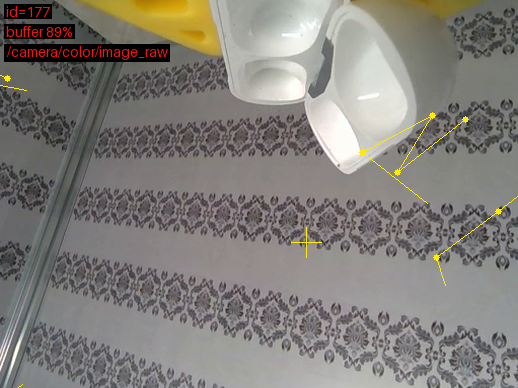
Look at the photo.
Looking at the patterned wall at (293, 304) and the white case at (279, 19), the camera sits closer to the white case.
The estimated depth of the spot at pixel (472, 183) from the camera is 45.3 centimetres.
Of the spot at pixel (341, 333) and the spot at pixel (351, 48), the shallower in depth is the spot at pixel (351, 48).
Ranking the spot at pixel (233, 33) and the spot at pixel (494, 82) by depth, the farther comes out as the spot at pixel (494, 82).
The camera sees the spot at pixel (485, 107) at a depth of 46.9 centimetres.
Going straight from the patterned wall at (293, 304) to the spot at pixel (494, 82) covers 37.9 centimetres.
